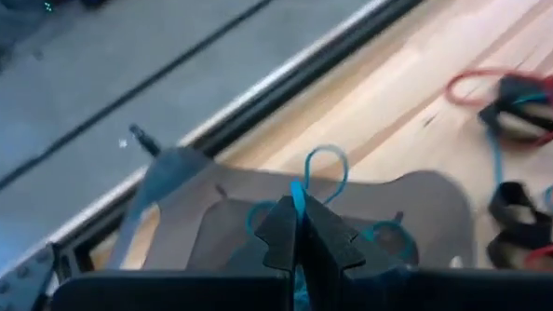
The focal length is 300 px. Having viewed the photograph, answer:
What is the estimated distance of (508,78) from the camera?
0.840 feet

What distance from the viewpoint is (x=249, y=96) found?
11.86 inches

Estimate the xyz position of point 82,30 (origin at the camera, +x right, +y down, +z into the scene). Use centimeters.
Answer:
(-139.0, -89.6, 211.9)

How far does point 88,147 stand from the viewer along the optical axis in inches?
61.63

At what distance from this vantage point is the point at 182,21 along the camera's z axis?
1903mm

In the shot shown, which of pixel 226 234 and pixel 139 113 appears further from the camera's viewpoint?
pixel 139 113

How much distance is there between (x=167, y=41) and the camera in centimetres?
184.3

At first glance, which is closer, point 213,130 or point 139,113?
point 213,130

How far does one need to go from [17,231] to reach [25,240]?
87mm

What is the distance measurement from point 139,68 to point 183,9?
1.698 ft

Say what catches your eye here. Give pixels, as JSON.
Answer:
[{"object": "teal rubber band", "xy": [325, 169]}]

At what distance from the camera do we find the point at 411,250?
219 millimetres

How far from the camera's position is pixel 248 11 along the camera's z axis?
1797mm

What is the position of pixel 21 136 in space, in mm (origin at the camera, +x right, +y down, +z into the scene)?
(-1495, -112, 1724)

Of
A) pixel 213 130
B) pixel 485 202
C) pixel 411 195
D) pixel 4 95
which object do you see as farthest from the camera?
pixel 4 95

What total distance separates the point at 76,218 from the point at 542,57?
1.482 ft

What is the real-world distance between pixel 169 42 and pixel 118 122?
0.595 meters

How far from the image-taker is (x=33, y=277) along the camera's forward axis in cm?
24.8
